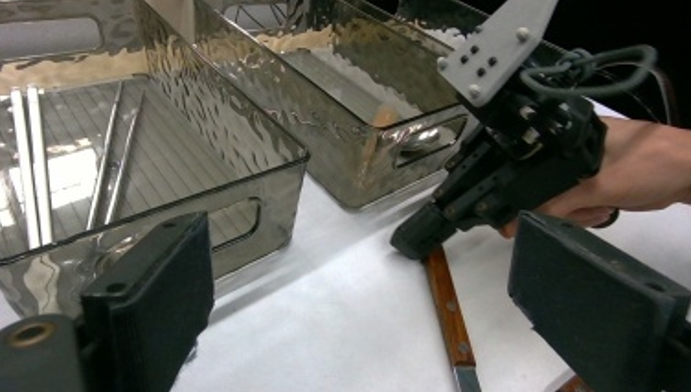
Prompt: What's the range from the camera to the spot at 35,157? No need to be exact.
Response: 280 mm

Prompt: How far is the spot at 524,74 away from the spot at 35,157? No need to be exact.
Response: 325 mm

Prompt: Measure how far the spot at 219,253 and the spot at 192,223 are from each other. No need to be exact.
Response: 144 mm

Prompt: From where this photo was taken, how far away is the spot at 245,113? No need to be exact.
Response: 268 mm

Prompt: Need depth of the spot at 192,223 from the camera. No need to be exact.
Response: 86 mm

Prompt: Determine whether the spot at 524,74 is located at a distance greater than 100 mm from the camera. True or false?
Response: true

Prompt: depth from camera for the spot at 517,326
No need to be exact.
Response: 260 mm

